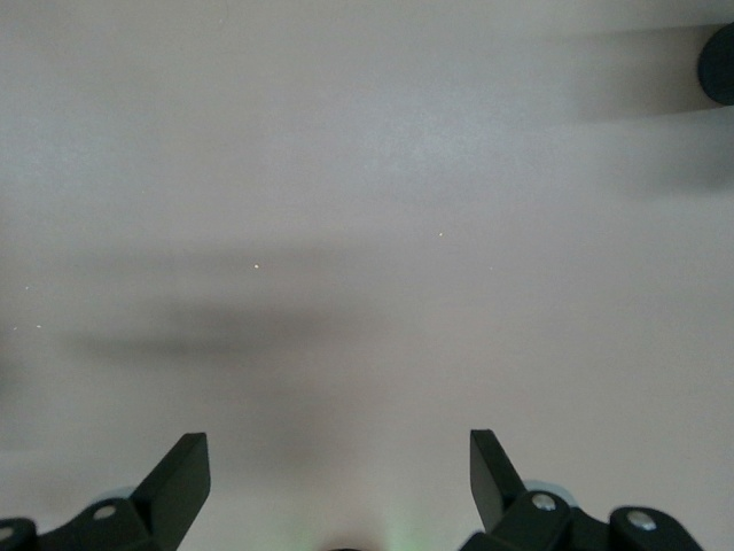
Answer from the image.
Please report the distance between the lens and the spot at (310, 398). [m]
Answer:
0.631 meters
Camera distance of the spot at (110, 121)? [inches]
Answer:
21.7 inches
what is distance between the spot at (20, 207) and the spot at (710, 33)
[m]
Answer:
0.888 meters
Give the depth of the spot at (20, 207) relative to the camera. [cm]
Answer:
57.2 centimeters
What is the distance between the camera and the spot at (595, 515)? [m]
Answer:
0.670 meters
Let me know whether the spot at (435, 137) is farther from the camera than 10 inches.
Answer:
yes
